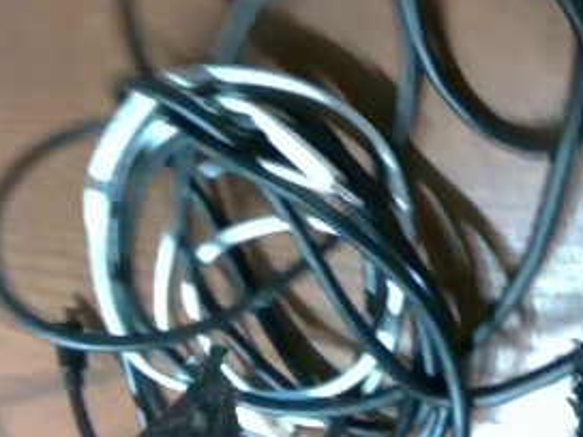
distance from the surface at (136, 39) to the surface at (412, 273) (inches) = 5
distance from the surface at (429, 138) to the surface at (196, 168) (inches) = 3
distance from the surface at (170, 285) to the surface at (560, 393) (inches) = 5
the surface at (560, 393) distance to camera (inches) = 7
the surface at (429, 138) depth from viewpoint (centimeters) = 17
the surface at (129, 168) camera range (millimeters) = 214
